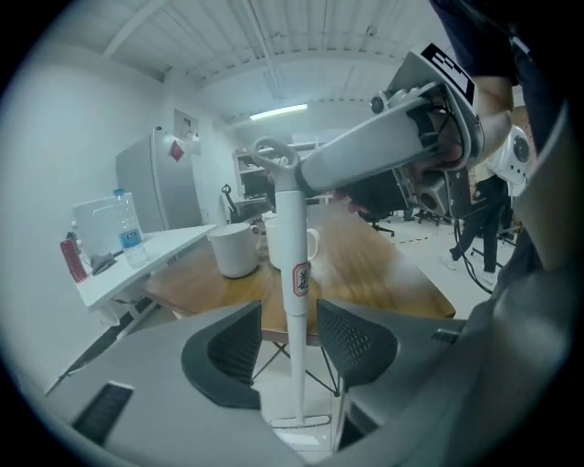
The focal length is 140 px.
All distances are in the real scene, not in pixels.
The distance of the spot at column 248, row 192 from the spot at column 410, row 232 is about 3611 millimetres.
Comparing the spot at column 187, row 121 and the spot at column 410, row 267, the more distant object is the spot at column 187, row 121.
The estimated depth of the spot at column 183, row 225 from the camera is 1048 millimetres.
